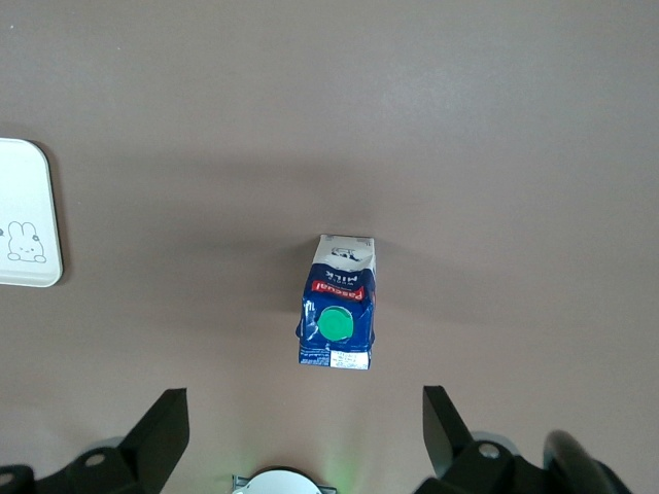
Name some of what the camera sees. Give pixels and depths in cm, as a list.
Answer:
- milk [338,305]: 38.8 cm

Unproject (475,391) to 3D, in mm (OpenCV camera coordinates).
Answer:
(227, 226, 627)

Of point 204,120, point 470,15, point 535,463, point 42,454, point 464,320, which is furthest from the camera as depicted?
point 42,454

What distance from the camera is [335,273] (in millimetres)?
445

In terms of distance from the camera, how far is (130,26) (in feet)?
1.64

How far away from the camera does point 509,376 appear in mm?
615

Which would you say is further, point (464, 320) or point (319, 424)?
point (319, 424)

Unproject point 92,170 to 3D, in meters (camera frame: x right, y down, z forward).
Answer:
(-0.339, -0.111, 0.559)

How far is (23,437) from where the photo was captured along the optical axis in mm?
718

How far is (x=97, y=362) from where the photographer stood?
65.8 cm

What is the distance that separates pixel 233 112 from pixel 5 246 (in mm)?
413

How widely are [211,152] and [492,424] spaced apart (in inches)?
23.81

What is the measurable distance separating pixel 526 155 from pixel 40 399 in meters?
0.87

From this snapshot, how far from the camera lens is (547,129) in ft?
1.65

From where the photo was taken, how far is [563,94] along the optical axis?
19.30 inches

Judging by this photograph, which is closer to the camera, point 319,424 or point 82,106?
point 82,106

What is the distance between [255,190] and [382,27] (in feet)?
0.86

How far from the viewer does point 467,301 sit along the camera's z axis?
58.1 cm
